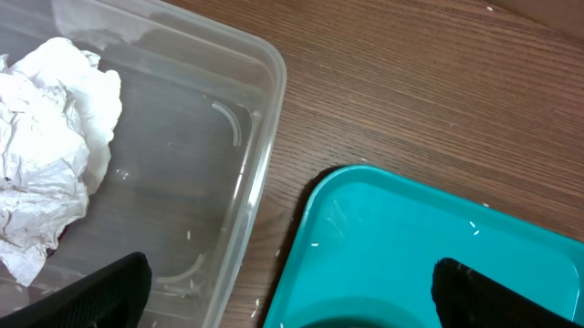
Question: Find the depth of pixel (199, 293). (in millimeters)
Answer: 233 mm.

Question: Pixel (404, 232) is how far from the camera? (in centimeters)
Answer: 26.4 cm.

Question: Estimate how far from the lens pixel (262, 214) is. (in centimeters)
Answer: 24.9 cm.

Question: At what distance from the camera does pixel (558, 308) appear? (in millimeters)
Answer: 284 mm.

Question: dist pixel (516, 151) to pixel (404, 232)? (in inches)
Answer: 5.7 in.

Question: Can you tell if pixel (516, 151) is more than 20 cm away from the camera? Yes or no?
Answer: Yes.

